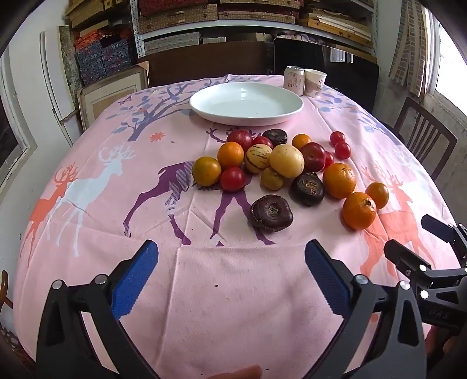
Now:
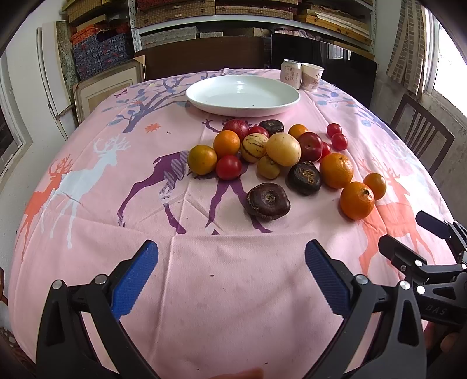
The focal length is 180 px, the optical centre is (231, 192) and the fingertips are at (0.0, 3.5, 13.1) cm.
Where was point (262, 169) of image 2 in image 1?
[265, 180]
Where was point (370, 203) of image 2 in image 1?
[372, 213]
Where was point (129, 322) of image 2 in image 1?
[135, 328]
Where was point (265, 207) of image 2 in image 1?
[268, 220]
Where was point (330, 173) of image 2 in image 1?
[333, 183]
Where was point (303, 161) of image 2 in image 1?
[306, 172]
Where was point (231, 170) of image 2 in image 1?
[235, 182]
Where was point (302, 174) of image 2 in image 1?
[305, 186]
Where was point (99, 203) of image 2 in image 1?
[105, 213]
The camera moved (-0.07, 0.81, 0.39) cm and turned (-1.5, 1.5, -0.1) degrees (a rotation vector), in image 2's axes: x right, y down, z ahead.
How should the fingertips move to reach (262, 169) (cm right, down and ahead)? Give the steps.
In image 1: (265, 180)
Lens distortion: small
Corrected for the turn = (265, 180) rotated by (1.5, -1.5, 0.1) degrees = (260, 175)
Disparity in y = 175 - 169 = 6 px, too small to triangulate
Depth ≈ 21.0 cm
Right of the camera = (x - centre x) · depth / focal length = (262 - 231) · 21.0 / 180 = 3.6 cm
Down from the camera = (y - centre y) · depth / focal length = (169 - 192) · 21.0 / 180 = -2.7 cm
From the fingertips = (right, down, depth) - fingertips = (3.6, -2.7, 21.0) - (0.0, 3.5, 13.1) = (3.6, -6.2, 7.9) cm
Between the fingers? no
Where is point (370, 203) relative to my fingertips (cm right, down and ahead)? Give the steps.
In image 1: (372, 213)
Lens distortion: too large to triangulate
Depth ≈ 15.3 cm
Right of the camera ≈ 15.3 cm
Down from the camera ≈ 1.3 cm
From the fingertips = (right, down, depth) - fingertips = (15.3, 1.3, 15.3) - (0.0, 3.5, 13.1) = (15.3, -2.2, 2.2) cm
Between the fingers? no
